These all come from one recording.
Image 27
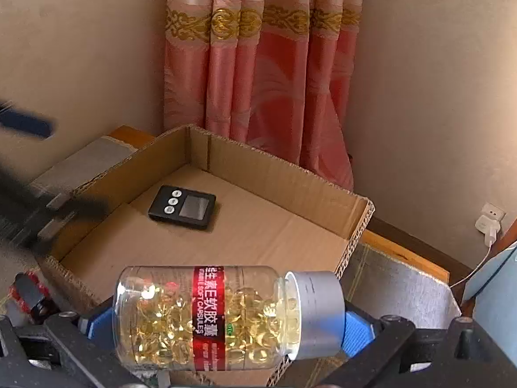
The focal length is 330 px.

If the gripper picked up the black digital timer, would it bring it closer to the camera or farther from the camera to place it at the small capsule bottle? closer
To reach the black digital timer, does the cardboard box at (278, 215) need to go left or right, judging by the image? left
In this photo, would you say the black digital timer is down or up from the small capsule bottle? up
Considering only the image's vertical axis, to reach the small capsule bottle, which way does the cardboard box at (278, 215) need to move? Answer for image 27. down
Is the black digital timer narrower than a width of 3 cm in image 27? No
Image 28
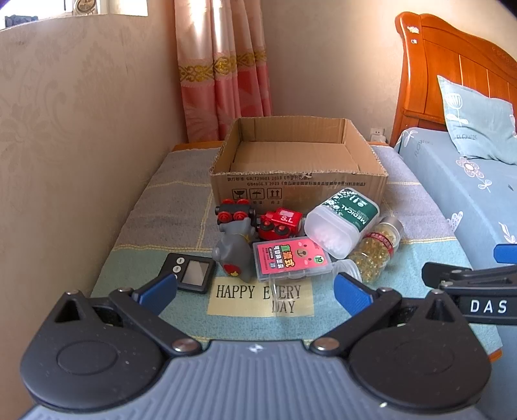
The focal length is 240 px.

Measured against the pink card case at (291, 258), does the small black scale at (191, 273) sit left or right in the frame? left
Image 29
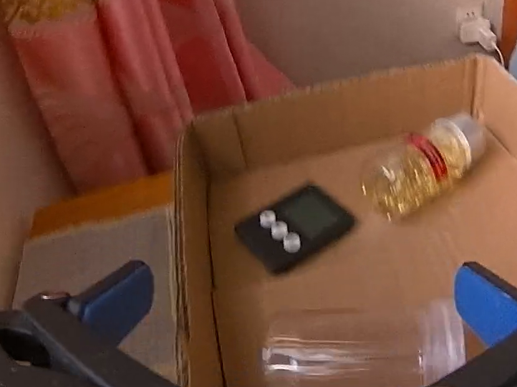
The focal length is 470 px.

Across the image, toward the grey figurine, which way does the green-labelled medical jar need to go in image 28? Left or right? left
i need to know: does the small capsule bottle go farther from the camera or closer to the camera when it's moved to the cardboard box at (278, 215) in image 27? farther
